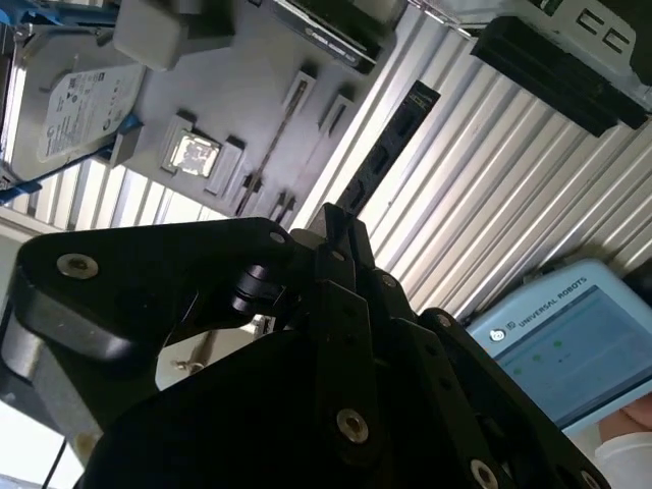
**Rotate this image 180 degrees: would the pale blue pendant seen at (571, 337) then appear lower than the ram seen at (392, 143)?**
no

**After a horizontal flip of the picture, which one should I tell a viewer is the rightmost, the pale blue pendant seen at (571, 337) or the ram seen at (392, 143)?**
the ram

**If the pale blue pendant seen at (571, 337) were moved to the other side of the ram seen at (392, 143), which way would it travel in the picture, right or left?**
left

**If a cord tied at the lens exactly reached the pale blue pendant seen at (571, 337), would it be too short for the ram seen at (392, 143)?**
no

